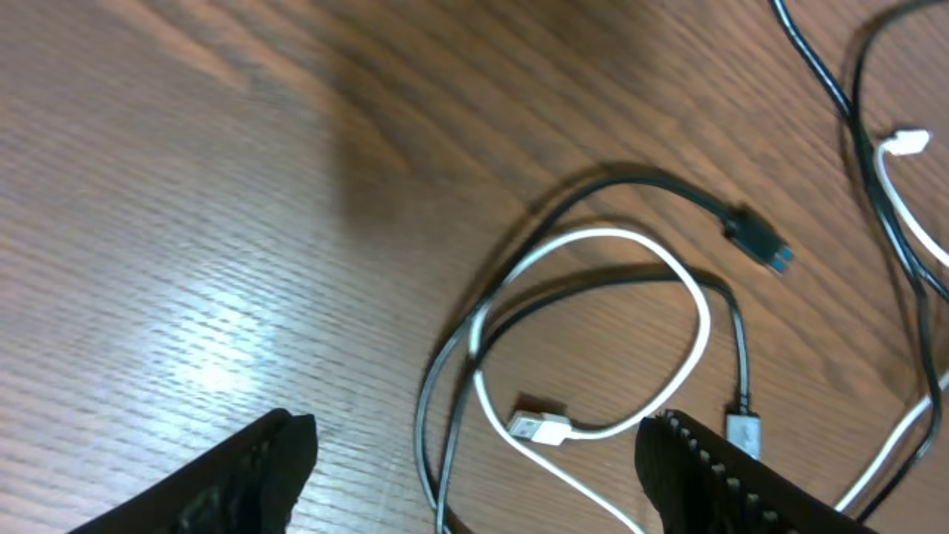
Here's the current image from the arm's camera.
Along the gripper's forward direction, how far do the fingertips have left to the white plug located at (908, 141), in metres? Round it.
0.16 m
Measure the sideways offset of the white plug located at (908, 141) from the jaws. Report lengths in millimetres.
208 mm to the right
